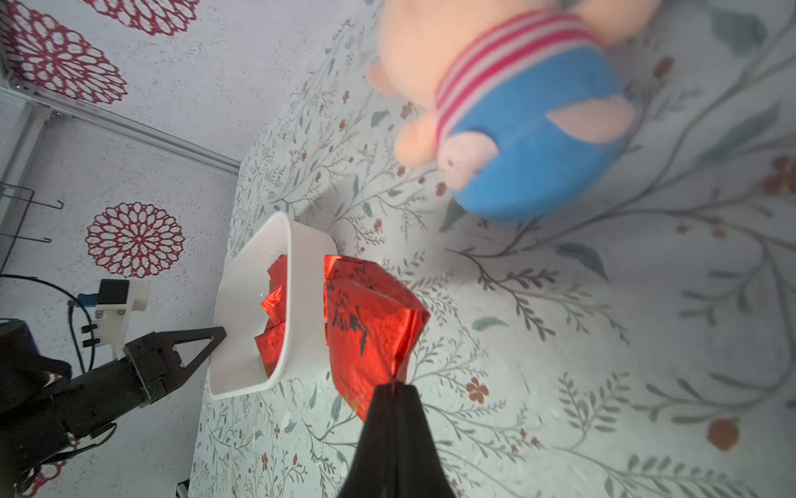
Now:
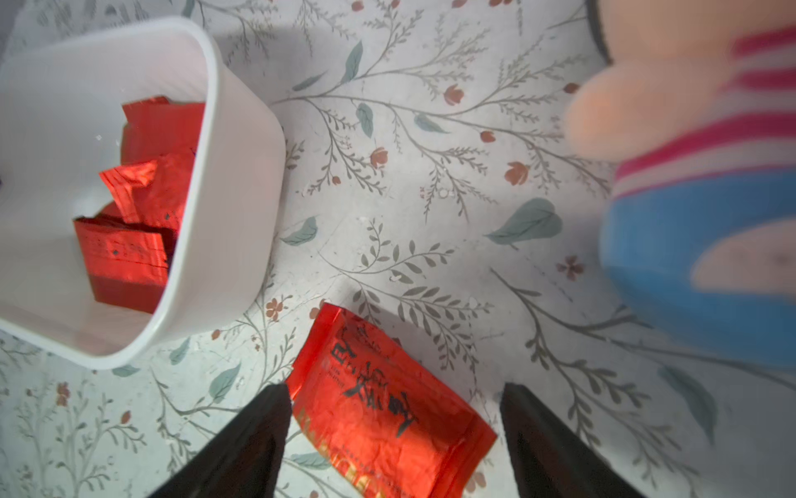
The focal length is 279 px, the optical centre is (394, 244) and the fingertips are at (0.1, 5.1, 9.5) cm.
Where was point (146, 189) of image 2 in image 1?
[280, 303]
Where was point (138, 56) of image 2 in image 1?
[267, 240]
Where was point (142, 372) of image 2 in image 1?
[298, 423]
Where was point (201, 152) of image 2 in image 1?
[288, 269]
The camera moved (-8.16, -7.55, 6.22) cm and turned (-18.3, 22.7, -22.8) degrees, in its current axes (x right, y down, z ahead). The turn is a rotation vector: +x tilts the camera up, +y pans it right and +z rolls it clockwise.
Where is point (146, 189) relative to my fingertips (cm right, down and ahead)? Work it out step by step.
Match in image 1: (280, 303)
Lens distortion: small, but non-square pixels can throw off triangulation
Estimated depth ≈ 18.0 cm
Right of the camera ≈ -16.1 cm
Down from the camera ≈ -3.3 cm
From the fingertips = (right, down, depth) - fingertips = (-16.1, -3.3, 18.0) - (0.1, 5.1, 9.5) = (-16.2, -8.4, 8.5) cm
If I closed now, would that point be between the fingertips? no
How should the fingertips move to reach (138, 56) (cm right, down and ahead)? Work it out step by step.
Match in image 1: (267, 240)
Lens distortion: small, but non-square pixels can throw off triangulation
Estimated depth ≈ 18.0 cm
Right of the camera ≈ -16.7 cm
Down from the camera ≈ -11.4 cm
From the fingertips = (right, down, depth) - fingertips = (-16.7, -11.4, 18.0) - (0.1, 5.1, 9.5) = (-16.8, -16.5, 8.5) cm
If I closed now, would that point be between the fingertips? no
